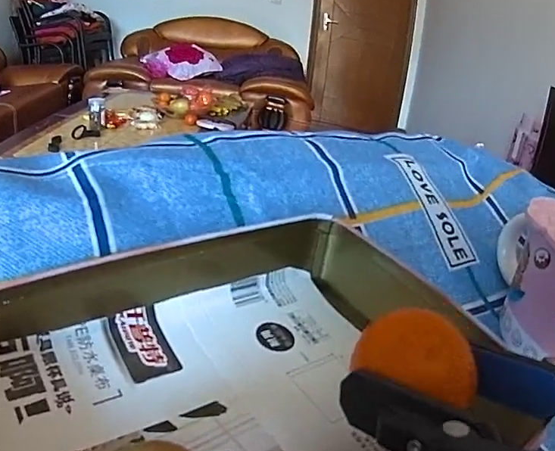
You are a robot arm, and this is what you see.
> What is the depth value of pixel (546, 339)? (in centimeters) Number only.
23.3
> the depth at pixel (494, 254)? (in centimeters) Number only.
33.3
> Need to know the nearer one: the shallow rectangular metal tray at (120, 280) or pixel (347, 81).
shallow rectangular metal tray at (120, 280)
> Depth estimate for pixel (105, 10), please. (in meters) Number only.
3.626
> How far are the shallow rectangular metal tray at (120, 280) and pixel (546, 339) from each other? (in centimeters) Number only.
23.3
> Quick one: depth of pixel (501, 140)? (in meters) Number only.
2.789
